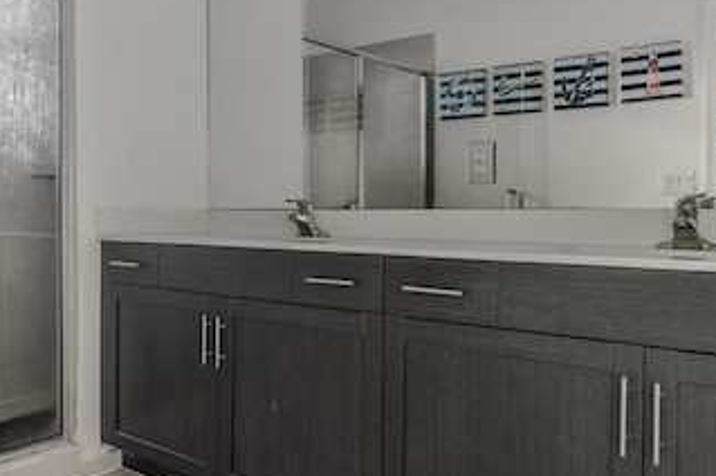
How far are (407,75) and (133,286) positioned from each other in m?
1.25

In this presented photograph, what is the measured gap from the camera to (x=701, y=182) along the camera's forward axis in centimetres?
183

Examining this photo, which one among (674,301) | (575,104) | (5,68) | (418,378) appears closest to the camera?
(674,301)

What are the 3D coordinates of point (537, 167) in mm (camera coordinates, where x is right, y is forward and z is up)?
(554, 2107, 224)

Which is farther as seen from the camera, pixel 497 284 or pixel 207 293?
pixel 207 293

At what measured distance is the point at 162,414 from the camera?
2.30 metres

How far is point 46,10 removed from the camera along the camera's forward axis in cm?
251

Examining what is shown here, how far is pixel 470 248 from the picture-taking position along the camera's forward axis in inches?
67.9

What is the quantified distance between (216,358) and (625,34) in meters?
1.57

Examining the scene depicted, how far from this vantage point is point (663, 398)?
4.50 feet

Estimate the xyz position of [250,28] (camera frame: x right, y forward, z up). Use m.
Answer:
(-0.47, 2.81, 0.91)

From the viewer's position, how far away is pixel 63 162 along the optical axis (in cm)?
252

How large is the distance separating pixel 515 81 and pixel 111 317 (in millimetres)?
1683

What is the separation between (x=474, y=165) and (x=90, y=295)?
152cm

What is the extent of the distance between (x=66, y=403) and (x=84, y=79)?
4.08 feet

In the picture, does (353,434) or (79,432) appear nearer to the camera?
(353,434)

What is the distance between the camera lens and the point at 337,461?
72.7 inches

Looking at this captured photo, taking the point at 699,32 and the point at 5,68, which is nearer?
the point at 699,32

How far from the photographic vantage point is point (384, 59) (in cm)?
242

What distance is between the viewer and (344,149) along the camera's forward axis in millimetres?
2547

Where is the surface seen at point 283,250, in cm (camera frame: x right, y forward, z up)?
(-22, 196, -3)

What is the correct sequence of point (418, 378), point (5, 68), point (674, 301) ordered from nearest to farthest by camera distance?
1. point (674, 301)
2. point (418, 378)
3. point (5, 68)

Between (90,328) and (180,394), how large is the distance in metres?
0.55
